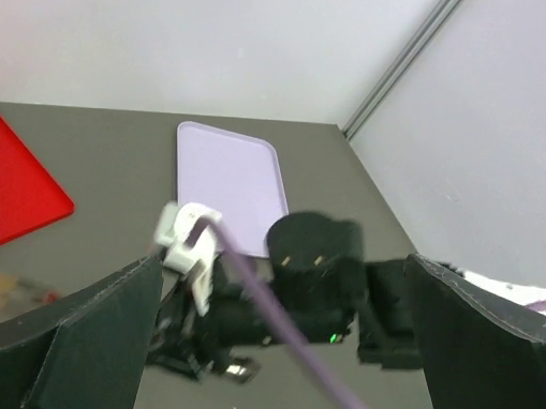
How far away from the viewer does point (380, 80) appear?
1064 mm

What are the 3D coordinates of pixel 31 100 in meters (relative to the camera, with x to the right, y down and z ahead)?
(-0.417, -0.181, 0.726)

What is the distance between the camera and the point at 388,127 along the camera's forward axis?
1078mm

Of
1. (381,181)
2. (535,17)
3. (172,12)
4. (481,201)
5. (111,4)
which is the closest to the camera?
(111,4)

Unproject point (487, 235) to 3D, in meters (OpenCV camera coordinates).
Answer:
(0.457, 0.065, 0.880)

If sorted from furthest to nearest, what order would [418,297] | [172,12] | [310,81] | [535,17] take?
[310,81] > [535,17] > [172,12] > [418,297]

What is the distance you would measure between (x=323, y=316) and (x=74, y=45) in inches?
23.95

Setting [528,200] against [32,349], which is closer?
[32,349]

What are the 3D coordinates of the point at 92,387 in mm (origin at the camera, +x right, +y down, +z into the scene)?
(-42, 43, 97)

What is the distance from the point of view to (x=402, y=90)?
1.037 metres

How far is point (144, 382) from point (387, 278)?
36.4 cm

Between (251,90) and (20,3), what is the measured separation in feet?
1.476

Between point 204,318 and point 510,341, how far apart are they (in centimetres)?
27.9

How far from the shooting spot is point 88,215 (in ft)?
2.113

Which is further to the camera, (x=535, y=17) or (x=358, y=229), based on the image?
(x=535, y=17)

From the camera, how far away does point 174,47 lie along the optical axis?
0.756 metres

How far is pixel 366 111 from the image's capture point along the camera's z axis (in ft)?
3.662

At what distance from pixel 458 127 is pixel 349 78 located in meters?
0.280

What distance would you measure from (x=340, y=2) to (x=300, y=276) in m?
0.705

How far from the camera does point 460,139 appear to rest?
918 millimetres

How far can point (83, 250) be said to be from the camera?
23.91 inches

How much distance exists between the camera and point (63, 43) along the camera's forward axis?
26.32 inches

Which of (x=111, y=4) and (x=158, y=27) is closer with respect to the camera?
(x=111, y=4)
